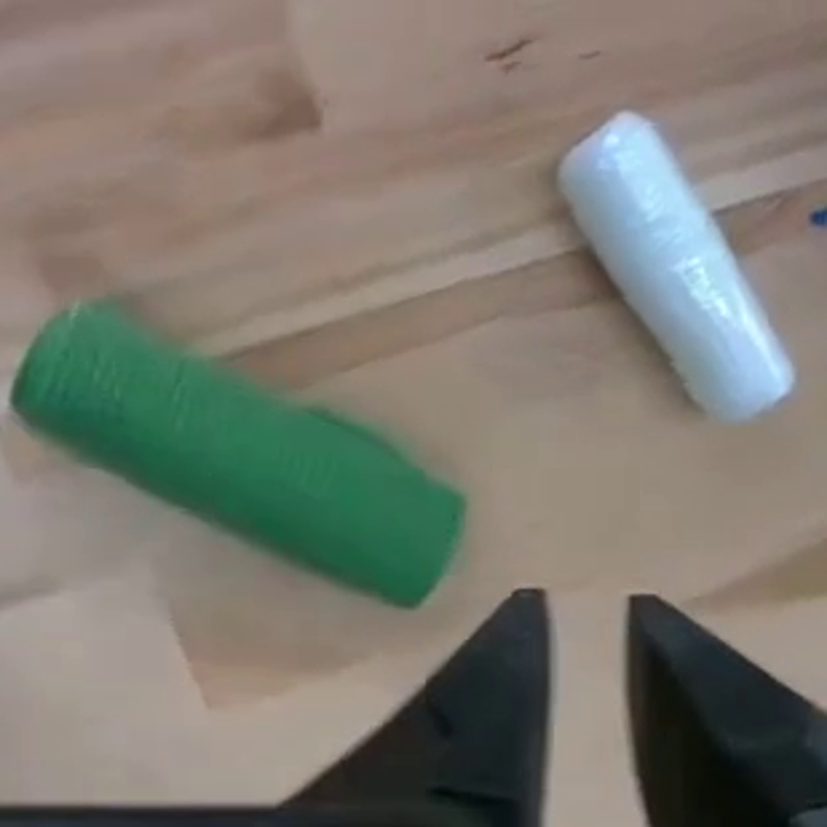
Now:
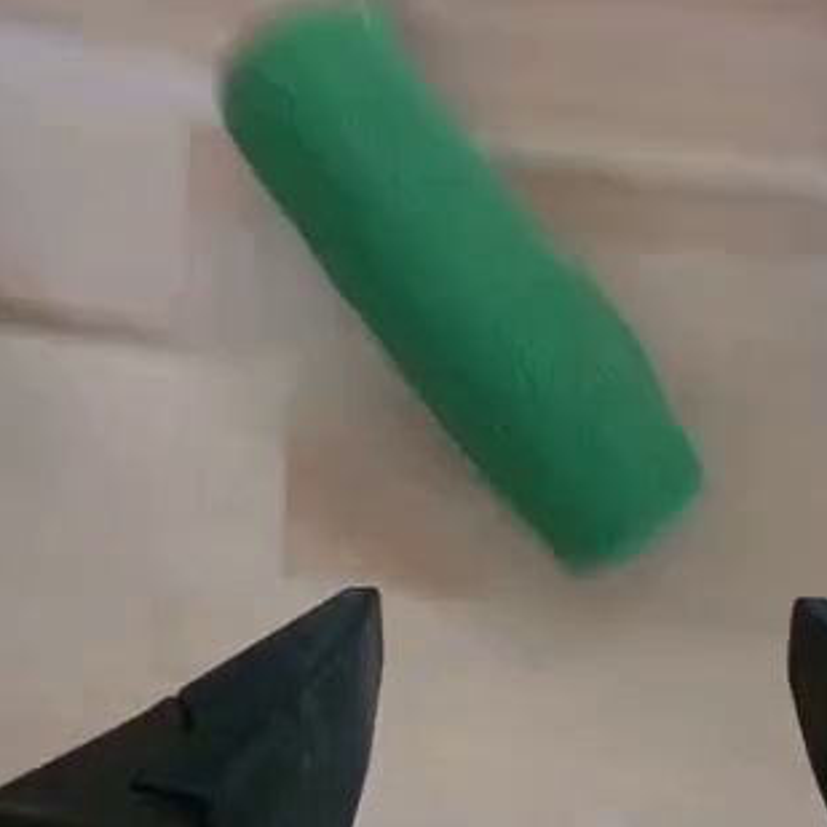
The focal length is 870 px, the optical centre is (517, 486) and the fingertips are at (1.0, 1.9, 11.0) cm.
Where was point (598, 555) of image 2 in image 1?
[424, 588]
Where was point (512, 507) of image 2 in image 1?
[348, 585]
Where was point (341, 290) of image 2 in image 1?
[152, 493]
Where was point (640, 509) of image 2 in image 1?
[440, 546]
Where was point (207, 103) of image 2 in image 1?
[3, 405]
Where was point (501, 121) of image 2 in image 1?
[215, 326]
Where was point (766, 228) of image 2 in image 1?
[429, 315]
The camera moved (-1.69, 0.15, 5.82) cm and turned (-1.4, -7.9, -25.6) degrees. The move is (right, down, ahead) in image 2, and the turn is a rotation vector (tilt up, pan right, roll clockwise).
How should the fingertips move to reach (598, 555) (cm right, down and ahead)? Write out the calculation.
Match in image 1: (424, 588)
Lens distortion: small
Corrected for the turn = (424, 588) rotated by (1.4, 7.9, 25.6) degrees = (511, 543)
Disparity in x = 511 - 598 = -87 px
Pixels from centre = 511 - 517 = -6 px
Depth = (focal length * move right - pixels from centre * move ahead) / disparity = (870 * (-1.69) - (-6) * 5.82) / (-87) = (-1470.3 - (-34.92)) / (-87) = -1435.38 / (-87) = 16.5 cm
Right of the camera = (x - centre x) * depth / focal length = (598 - 517) * 16.5 / 870 = 1.5 cm
Down from the camera = (y - centre y) * depth / focal length = (555 - 486) * 16.5 / 870 = 1.3 cm
Offset = (right, down, depth) - fingertips = (1.5, 1.3, 16.5) - (1.0, 1.9, 11.0) = (0.5, -0.6, 5.5) cm
Would closing now pinch that exact spot? no
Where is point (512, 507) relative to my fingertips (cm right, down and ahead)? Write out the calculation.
Match in image 1: (348, 585)
Lens distortion: small
Corrected for the turn = (348, 585) rotated by (1.4, 7.9, 25.6) degrees = (445, 508)
Disparity in x = 445 - 512 = -67 px
Pixels from centre = 445 - 517 = -72 px
Depth = (focal length * move right - pixels from centre * move ahead) / disparity = (870 * (-1.69) - (-72) * 5.82) / (-67) = (-1470.3 - (-419.04)) / (-67) = -1051.26 / (-67) = 15.7 cm
Right of the camera = (x - centre x) * depth / focal length = (512 - 517) * 15.7 / 870 = -0.1 cm
Down from the camera = (y - centre y) * depth / focal length = (507 - 486) * 15.7 / 870 = 0.4 cm
Offset = (right, down, depth) - fingertips = (-0.1, 0.4, 15.7) - (1.0, 1.9, 11.0) = (-1.1, -1.5, 4.7) cm
Would closing now pinch that exact spot? no
